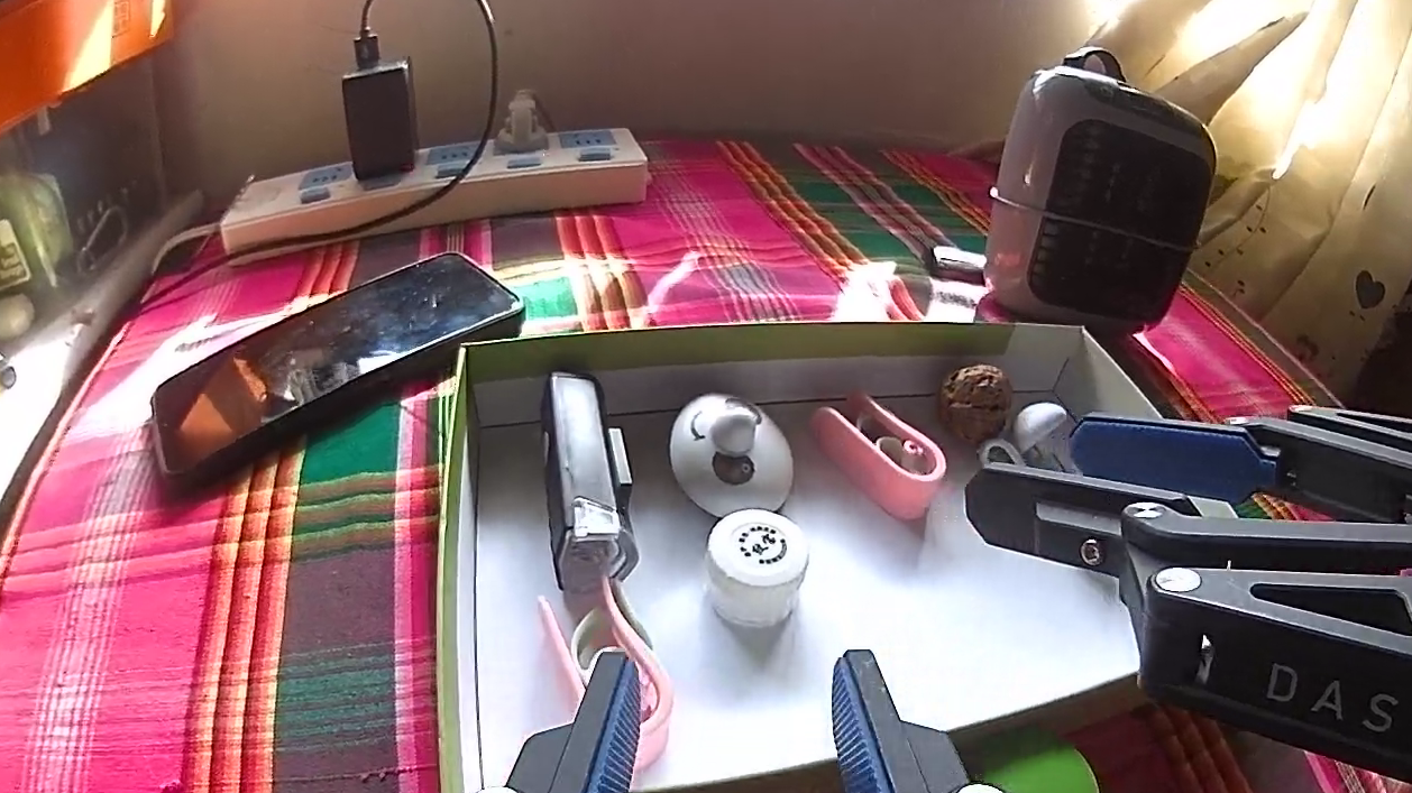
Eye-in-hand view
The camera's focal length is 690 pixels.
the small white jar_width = 2.5 centimetres
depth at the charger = 30.5 centimetres
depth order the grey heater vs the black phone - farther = the grey heater
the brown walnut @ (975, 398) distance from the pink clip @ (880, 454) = 4.7 centimetres
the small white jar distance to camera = 17.6 centimetres
